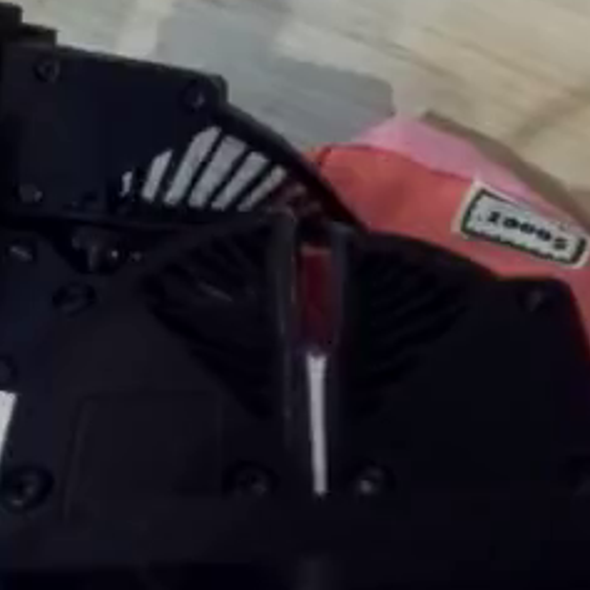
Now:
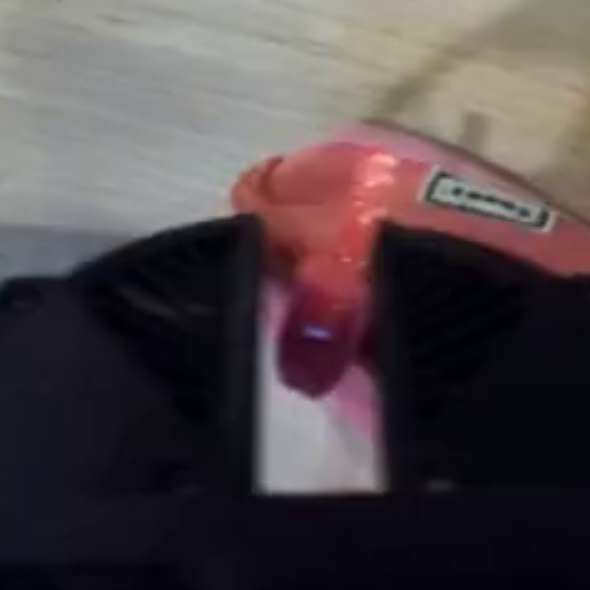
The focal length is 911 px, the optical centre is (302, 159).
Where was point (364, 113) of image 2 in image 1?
[423, 113]
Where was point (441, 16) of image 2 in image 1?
[516, 35]
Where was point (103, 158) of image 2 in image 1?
hidden
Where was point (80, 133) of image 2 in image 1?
hidden
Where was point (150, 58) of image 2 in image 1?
[236, 40]
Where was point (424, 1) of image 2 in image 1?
[501, 18]
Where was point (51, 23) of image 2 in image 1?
out of view
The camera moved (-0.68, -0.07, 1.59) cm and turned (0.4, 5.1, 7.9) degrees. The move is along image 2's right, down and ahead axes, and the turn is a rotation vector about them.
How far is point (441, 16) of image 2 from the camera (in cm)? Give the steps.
In image 1: (516, 35)
Lens distortion: small
Corrected for the turn = (516, 35) rotated by (-0.4, -5.1, -7.9) degrees = (414, 21)
Shift in x = 414 - 441 = -27 px
Pixels from centre = 414 - 302 = 112 px
Depth = (focal length * move right - pixels from centre * move ahead) / shift = (911 * (-0.68) - 112 * 1.59) / (-27) = (-619.48 - 178.08) / (-27) = -797.56 / (-27) = 29.5 cm
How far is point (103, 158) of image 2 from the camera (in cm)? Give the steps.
In image 1: hidden, so can't triangulate
Depth by eye ≈ 32.6 cm
